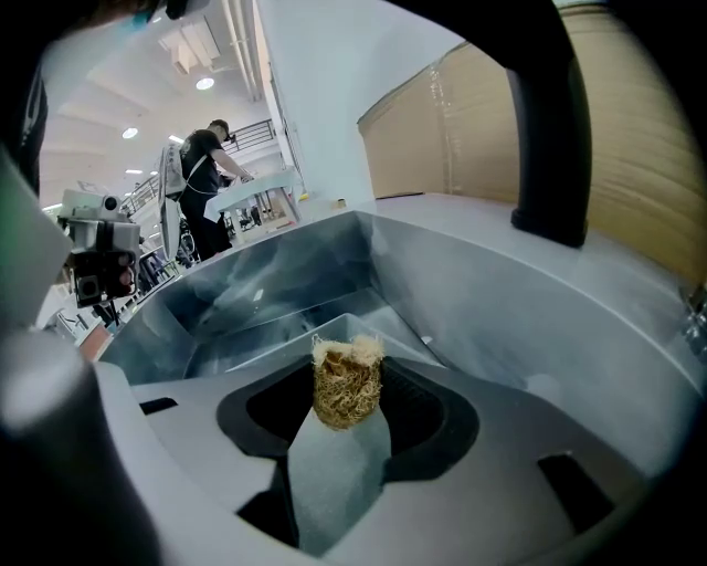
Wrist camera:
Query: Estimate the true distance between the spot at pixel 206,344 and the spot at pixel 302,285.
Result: About 20.8 centimetres.
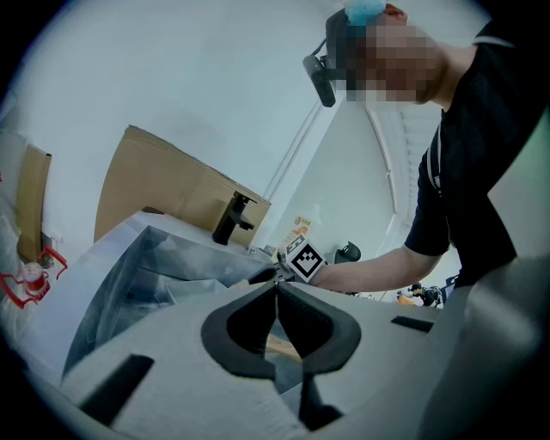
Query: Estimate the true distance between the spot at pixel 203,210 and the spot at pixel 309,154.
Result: About 54.8 centimetres.
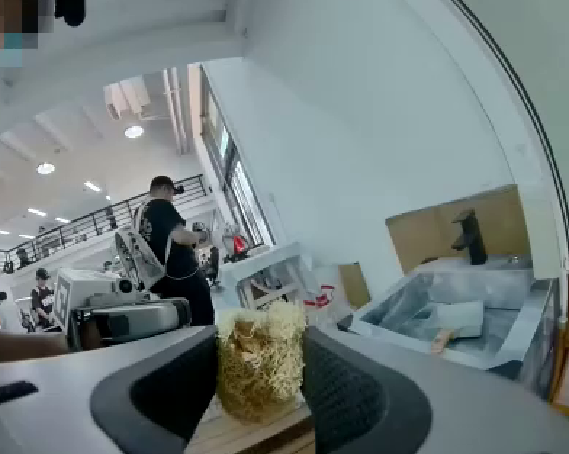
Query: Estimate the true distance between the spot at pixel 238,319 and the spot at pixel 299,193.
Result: About 174.8 centimetres.
